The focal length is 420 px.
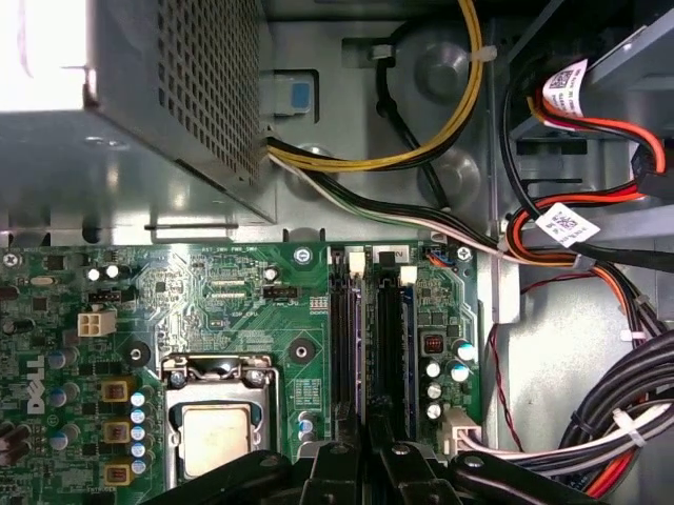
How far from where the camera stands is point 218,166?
10.3cm

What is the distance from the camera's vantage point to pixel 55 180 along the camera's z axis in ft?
0.292

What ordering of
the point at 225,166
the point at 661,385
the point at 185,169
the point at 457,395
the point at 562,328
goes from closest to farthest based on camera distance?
1. the point at 185,169
2. the point at 225,166
3. the point at 661,385
4. the point at 457,395
5. the point at 562,328

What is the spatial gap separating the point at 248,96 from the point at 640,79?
0.126 metres

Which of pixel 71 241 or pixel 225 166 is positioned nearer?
pixel 225 166

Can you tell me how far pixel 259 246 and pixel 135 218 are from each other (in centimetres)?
5.3

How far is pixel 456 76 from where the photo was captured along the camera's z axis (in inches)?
7.88

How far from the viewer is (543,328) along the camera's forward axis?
0.669ft

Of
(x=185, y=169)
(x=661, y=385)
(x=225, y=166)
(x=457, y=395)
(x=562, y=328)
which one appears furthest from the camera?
(x=562, y=328)

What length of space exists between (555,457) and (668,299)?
0.398ft

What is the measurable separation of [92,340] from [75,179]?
126mm

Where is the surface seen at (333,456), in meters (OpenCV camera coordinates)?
(-0.001, 0.048, 0.101)

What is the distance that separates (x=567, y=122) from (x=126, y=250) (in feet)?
0.600

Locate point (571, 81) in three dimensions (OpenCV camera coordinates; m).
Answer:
(0.074, -0.056, 0.130)

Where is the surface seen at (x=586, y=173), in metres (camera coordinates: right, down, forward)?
(0.118, -0.040, 0.195)

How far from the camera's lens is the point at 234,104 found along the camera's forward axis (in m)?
0.120

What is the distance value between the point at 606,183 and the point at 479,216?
6.2cm

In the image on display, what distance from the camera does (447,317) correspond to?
0.189m

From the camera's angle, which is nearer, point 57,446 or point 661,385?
point 661,385

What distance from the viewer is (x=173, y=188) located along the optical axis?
0.332 ft

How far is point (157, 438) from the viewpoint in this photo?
0.183 meters

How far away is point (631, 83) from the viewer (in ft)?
0.434
